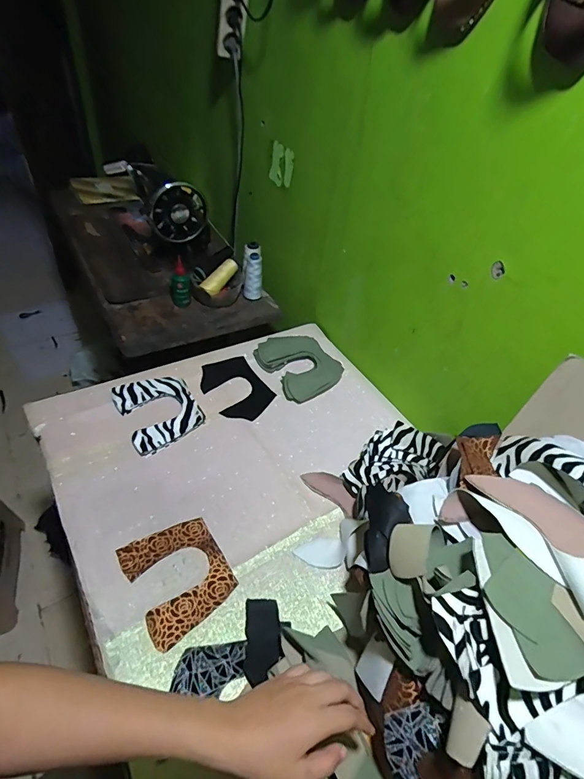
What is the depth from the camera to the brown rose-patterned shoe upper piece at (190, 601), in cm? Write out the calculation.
Opposite edges: (131, 542), (175, 645)
Actual size across the view: about 15.5 cm
Apparent size = sqrt((175 - 131)^2 + (645 - 542)^2) = 112 px
Focal length: about 420 px
Distance = focal length * actual size / apparent size = 420 * 15.5 / 112 = 58.1 cm
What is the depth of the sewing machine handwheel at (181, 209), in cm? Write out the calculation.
Opposite edges: (177, 181), (177, 245)
Actual size across the view: about 14.8 cm
Apparent size = 245 - 181 = 64 px
Distance = focal length * actual size / apparent size = 420 * 14.8 / 64 = 97.1 cm
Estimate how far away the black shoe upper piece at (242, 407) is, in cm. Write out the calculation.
Opposite edges: (205, 364), (254, 420)
Actual size across the view: about 14.7 cm
Apparent size = sqrt((254 - 205)^2 + (420 - 364)^2) = 74 px
Distance = focal length * actual size / apparent size = 420 * 14.7 / 74 = 83.4 cm
